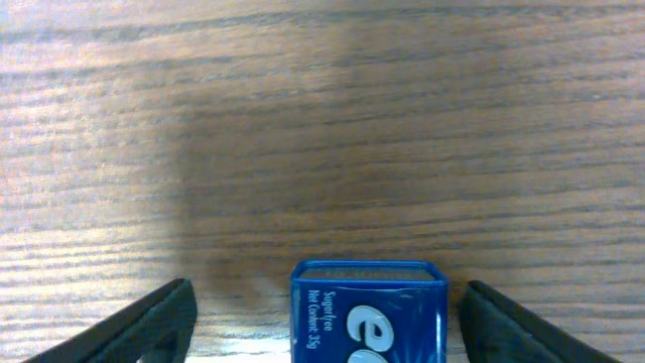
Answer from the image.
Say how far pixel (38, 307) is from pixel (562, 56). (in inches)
Close to 7.3 in.
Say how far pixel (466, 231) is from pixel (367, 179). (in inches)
Close to 1.3 in.
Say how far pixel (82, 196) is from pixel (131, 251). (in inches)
Close to 1.0 in.
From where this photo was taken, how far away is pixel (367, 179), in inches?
Roughly 3.9 in from the viewpoint.
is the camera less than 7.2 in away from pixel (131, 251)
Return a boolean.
True
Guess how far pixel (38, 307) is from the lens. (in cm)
Estimated at 11.0 cm.
